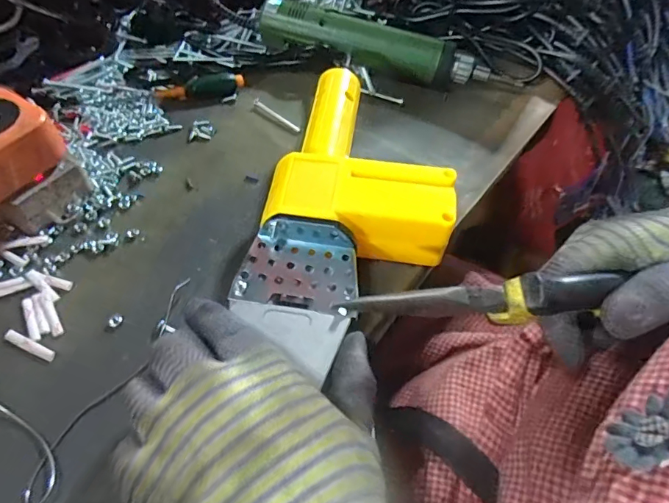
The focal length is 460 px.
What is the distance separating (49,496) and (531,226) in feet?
2.989

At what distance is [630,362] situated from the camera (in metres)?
0.259

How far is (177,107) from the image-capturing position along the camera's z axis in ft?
1.278

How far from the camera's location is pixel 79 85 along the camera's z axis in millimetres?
395

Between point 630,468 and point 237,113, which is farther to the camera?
point 237,113

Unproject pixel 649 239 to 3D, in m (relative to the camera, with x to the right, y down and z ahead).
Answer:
(0.162, -0.006, 0.235)

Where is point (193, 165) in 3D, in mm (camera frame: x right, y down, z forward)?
(-108, -66, 353)

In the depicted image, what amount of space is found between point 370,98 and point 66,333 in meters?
0.309

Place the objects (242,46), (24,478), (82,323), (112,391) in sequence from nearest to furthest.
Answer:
(24,478) < (112,391) < (82,323) < (242,46)

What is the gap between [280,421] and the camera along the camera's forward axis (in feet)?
0.584

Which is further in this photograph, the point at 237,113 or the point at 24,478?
the point at 237,113

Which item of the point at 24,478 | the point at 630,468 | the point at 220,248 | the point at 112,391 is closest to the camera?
the point at 630,468

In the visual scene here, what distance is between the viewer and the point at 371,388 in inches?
8.78

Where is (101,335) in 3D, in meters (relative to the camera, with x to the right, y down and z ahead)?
(-0.130, 0.047, 0.256)

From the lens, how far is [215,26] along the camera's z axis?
46.9 centimetres

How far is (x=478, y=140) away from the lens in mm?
389

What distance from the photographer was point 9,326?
25.4 centimetres

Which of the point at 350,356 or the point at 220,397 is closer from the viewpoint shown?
the point at 220,397

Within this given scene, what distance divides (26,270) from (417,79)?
35.5 cm

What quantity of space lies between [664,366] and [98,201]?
13.31 inches

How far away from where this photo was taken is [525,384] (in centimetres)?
31.2

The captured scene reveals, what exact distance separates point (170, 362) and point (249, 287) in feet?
0.232

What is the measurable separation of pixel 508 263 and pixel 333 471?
0.907m
